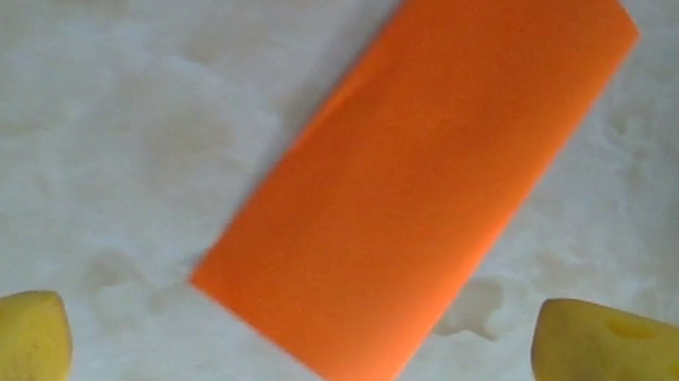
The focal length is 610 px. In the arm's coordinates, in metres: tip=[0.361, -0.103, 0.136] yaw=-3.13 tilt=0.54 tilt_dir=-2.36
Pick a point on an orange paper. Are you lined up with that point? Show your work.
Orange paper: pixel (371, 223)
Spot straight below the gripper: (157, 177)
Offset right in the image ≈ 0.081 m
Offset up in the image ≈ -0.023 m
Image right, in the arm's axes = (cos(yaw), sin(yaw)) = (cos(-3.13), sin(-3.13)) = (-1.000, -0.012)
Image up, in the arm's axes = (-sin(yaw), cos(yaw)) = (0.012, -1.000)
Move = offset right · image right + offset up · image up = 0.081 · (-1.000, -0.012) + (-0.023) · (0.012, -1.000) = (-0.081, 0.022) m
New position = tip + move = (0.361, -0.103) + (-0.081, 0.022) = (0.280, -0.081) m
Length of the move = √((-0.081)² + 0.022²) = 0.084 m
Lined up (within 0.02 m)? 0.084 ≥ 0.02, so no
